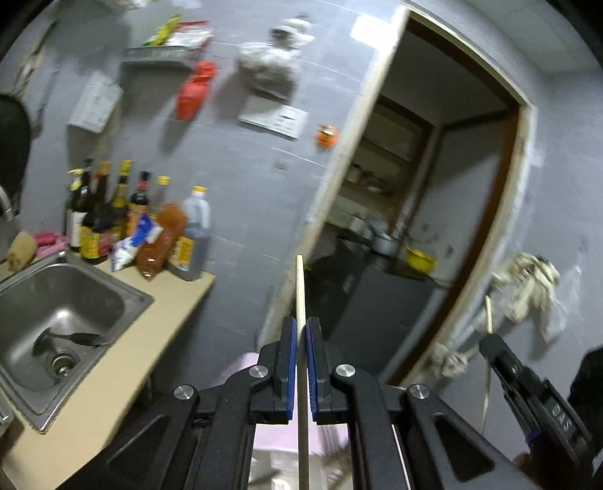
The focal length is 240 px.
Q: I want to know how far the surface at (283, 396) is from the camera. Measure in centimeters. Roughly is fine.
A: approx. 7 centimetres
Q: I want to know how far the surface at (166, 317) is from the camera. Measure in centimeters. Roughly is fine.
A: approx. 44 centimetres
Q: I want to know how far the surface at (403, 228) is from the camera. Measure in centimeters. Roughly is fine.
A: approx. 188 centimetres
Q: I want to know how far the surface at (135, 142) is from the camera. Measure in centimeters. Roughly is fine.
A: approx. 59 centimetres
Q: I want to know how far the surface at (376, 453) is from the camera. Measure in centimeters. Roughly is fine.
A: approx. 4 centimetres
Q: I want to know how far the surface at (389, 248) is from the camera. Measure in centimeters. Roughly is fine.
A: approx. 141 centimetres
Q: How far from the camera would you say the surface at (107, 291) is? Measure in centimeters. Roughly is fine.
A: approx. 41 centimetres
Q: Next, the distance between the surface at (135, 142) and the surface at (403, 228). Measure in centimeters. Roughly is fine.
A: approx. 190 centimetres
